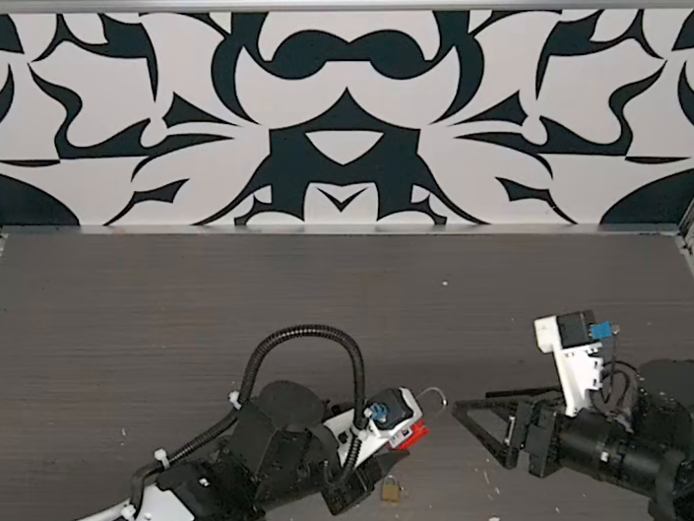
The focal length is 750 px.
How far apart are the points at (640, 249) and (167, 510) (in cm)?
99.1
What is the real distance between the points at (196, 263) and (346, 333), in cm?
69.5
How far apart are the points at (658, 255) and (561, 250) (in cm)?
16.3
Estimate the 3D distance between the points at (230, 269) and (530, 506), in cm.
60.6
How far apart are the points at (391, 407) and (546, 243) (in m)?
0.711
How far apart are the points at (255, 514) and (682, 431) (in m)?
0.341
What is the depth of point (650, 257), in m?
1.259
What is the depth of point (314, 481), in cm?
69.1
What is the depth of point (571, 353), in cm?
67.2
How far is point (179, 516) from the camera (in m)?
0.579
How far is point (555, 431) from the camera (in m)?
0.652
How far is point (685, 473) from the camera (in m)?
0.578
